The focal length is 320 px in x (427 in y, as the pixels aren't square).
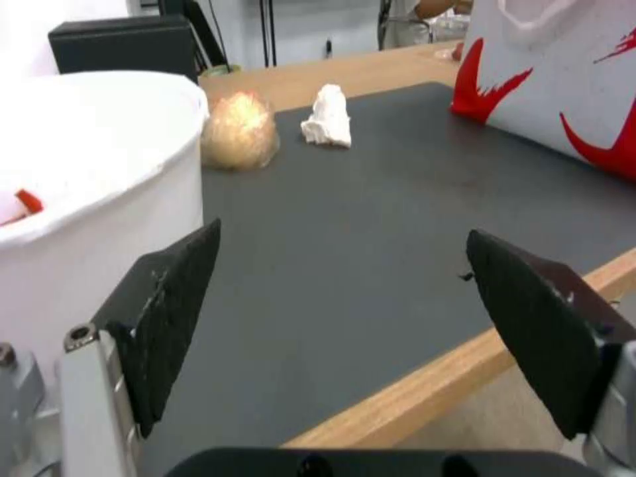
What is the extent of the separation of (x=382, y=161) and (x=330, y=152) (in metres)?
0.063

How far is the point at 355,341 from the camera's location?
0.669ft

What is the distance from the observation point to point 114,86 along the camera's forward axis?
0.273 meters

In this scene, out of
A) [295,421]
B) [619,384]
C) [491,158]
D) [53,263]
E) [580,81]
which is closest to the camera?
[619,384]

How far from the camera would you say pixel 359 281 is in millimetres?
240

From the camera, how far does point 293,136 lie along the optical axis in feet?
1.395

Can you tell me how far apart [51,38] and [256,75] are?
32.8 centimetres

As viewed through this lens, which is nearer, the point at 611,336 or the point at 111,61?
the point at 611,336

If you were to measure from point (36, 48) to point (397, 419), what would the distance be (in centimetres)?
73.0

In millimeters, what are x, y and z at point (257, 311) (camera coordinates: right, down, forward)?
(-41, 36, 221)

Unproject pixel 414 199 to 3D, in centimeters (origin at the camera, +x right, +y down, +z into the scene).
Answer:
(9.6, -3.1, 31.9)

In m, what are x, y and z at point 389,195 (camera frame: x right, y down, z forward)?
(0.073, -0.034, 0.323)

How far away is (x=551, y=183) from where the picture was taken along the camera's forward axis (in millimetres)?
332

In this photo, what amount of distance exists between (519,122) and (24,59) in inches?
30.78

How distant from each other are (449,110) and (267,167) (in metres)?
0.305

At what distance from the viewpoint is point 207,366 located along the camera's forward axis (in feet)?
0.631

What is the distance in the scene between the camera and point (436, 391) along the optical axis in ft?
0.599

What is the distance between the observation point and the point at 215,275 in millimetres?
247

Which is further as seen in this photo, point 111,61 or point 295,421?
point 111,61

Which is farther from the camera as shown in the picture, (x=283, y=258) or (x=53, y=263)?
(x=283, y=258)

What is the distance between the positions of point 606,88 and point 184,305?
38.9 cm

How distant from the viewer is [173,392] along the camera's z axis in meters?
0.181

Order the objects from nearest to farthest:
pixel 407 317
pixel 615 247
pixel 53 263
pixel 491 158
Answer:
pixel 53 263
pixel 407 317
pixel 615 247
pixel 491 158
